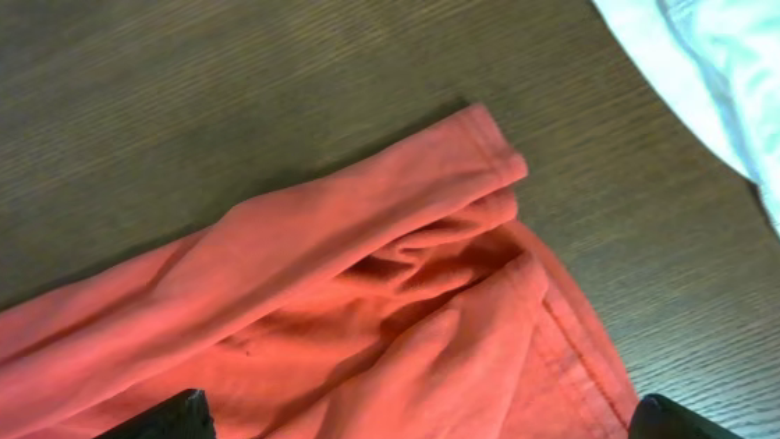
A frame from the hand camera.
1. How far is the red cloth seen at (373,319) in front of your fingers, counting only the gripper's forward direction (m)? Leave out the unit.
0.121
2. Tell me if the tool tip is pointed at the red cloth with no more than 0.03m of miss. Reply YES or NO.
NO
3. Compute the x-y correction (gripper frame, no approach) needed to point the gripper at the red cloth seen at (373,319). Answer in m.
left: 0.024; down: 0.056
